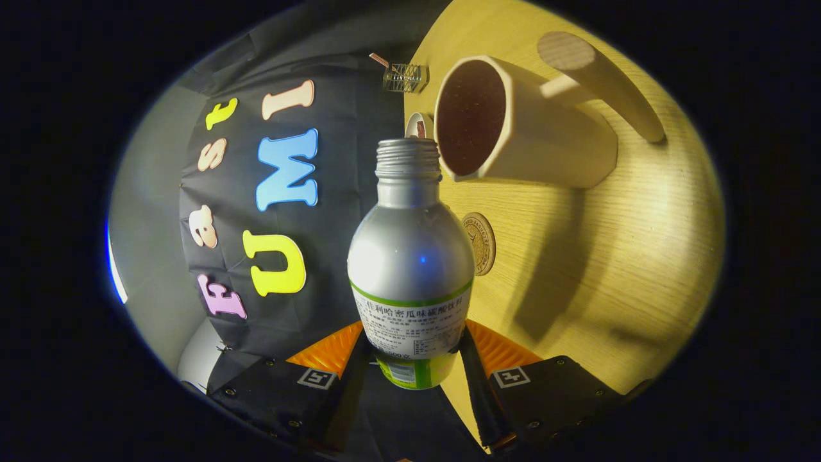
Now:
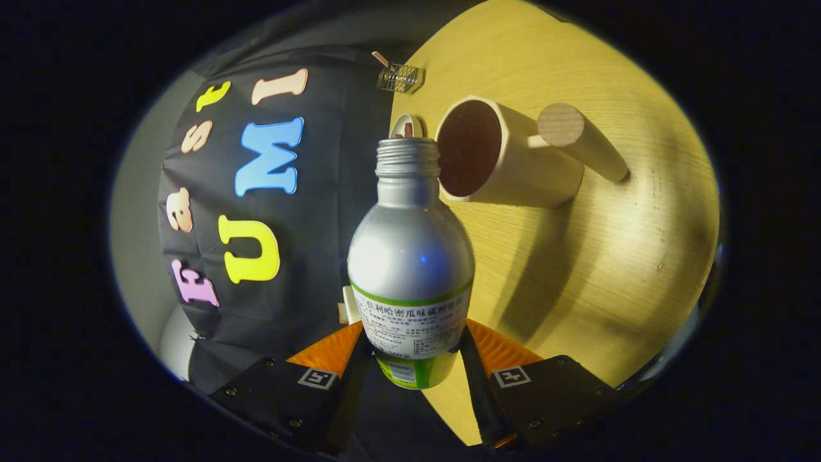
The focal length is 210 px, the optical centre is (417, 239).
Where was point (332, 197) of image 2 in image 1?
[355, 206]
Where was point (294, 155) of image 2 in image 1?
[312, 167]
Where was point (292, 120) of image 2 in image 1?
[305, 132]
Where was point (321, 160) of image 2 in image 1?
[340, 170]
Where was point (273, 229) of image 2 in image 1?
[297, 242]
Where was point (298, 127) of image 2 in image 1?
[313, 139]
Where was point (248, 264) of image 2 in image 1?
[275, 277]
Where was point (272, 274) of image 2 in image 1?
[299, 286]
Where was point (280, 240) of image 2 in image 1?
[305, 253]
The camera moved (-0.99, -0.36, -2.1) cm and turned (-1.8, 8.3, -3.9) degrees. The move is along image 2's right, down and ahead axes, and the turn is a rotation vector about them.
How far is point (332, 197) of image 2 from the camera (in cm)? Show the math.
In image 1: (355, 206)
Lens distortion: too large to triangulate
Depth by eye ≈ 71.0 cm
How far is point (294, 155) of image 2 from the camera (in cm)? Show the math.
In image 1: (312, 167)
Lens distortion: too large to triangulate
Depth by eye ≈ 62.7 cm
